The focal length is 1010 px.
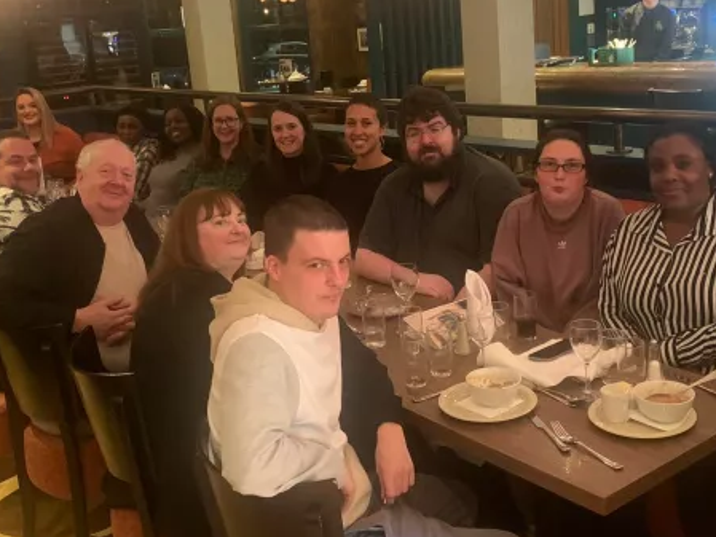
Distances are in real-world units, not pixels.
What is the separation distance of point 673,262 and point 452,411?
906 mm

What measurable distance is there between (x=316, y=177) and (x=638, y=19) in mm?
5464

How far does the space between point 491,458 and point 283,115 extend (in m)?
3.06

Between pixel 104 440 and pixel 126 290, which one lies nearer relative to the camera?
pixel 104 440

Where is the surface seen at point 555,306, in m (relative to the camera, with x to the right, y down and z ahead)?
(0.65, 0.12, 3.26)

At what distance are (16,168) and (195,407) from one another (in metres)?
1.94

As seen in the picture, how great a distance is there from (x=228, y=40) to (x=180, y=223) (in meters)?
7.09

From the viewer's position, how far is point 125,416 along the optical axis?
240 centimetres

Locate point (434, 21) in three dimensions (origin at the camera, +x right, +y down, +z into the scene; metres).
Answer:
(0.66, -2.11, 8.64)

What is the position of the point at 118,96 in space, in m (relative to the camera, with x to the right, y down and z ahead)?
(-2.43, -1.75, 10.38)

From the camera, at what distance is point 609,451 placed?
6.79 ft

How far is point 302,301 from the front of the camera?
2.10 m

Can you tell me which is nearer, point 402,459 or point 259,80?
point 402,459

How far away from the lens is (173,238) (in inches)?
101

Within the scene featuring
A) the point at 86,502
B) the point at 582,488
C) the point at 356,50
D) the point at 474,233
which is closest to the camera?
the point at 582,488

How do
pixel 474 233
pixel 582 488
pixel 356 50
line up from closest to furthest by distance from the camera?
pixel 582 488, pixel 474 233, pixel 356 50

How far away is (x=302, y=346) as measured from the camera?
2.03m

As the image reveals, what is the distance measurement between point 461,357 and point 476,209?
114cm

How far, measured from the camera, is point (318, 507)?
5.82 ft

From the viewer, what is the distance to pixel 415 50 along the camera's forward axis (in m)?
8.58

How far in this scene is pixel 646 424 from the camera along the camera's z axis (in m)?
2.14

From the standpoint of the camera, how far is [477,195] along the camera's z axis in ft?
12.3

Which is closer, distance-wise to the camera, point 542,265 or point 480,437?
point 480,437
